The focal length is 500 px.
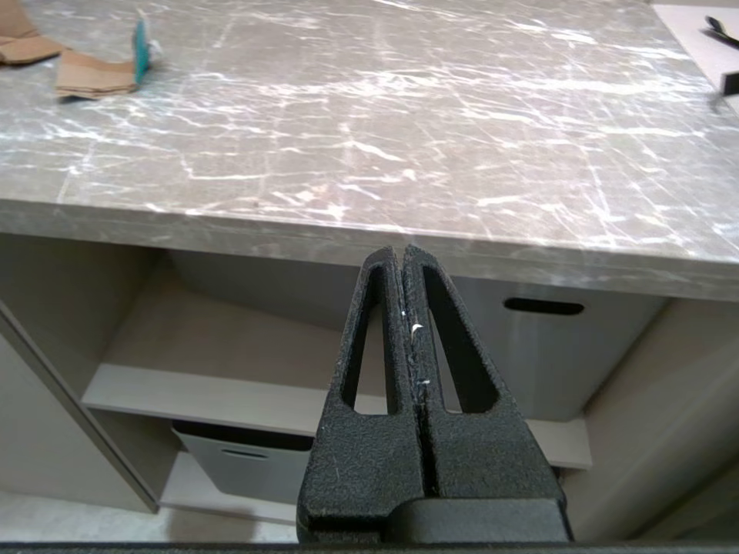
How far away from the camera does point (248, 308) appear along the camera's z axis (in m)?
0.845

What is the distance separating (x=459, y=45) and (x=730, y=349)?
41.0 cm

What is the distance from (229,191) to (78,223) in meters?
0.119

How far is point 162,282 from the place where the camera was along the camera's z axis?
0.884 metres

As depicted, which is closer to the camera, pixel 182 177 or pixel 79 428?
pixel 182 177

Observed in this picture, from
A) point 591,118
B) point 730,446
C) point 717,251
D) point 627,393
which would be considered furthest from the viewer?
point 627,393

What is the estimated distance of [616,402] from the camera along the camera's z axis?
2.088ft

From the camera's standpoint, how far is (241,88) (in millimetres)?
486

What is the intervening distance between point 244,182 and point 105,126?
0.520 ft

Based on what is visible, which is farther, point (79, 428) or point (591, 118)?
point (79, 428)

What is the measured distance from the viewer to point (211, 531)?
39.93 inches

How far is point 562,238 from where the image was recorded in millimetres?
344

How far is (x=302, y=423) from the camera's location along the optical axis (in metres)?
0.709

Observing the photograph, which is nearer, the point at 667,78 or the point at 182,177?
the point at 182,177

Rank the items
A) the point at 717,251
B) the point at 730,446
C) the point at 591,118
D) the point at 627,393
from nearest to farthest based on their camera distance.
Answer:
the point at 717,251, the point at 591,118, the point at 730,446, the point at 627,393

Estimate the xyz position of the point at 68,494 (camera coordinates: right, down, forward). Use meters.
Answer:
(-0.616, 0.445, 1.002)

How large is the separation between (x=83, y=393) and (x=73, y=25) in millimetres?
497

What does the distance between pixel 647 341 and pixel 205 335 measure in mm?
629

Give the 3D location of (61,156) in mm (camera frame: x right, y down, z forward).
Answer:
(-250, -98, 398)

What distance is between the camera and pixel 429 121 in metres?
0.447

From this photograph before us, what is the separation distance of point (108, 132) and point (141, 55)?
0.100 metres

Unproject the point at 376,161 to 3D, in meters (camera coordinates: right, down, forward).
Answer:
(0.005, -0.092, 0.400)

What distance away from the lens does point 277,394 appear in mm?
738
